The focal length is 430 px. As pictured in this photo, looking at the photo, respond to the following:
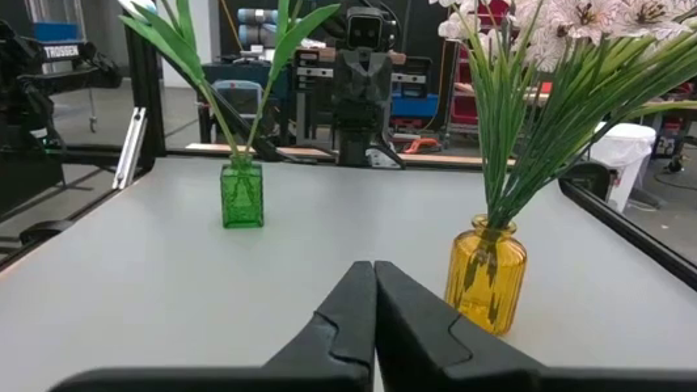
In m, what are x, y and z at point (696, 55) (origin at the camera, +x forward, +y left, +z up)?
(0.195, -0.155, 0.063)

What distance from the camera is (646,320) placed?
0.398m

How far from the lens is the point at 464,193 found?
0.689m

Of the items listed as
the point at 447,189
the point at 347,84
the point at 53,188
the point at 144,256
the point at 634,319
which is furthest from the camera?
the point at 53,188

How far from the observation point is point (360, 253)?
1.602 feet

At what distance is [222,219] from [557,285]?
406mm

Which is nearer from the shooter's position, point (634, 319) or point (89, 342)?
point (89, 342)

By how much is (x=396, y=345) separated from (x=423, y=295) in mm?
11

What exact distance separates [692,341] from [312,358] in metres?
0.449

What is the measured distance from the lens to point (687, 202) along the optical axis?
10.654 feet

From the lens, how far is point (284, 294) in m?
0.406

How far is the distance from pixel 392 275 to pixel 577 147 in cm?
24.4

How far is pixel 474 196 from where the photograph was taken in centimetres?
67.9

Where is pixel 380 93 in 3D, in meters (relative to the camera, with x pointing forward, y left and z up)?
(0.566, -0.042, 0.135)

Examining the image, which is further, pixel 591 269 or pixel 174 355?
pixel 591 269

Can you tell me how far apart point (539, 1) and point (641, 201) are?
11.782 feet

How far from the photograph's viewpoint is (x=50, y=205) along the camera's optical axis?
2697 mm

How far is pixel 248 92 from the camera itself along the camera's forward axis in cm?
264.7

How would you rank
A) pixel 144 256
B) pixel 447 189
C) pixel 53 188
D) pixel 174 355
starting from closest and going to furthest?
pixel 174 355 < pixel 144 256 < pixel 447 189 < pixel 53 188

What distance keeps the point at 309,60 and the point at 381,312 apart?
0.524 metres

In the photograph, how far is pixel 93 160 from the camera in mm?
756

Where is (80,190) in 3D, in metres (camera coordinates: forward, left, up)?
(3.016, 1.953, 0.039)

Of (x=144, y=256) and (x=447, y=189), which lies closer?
(x=144, y=256)
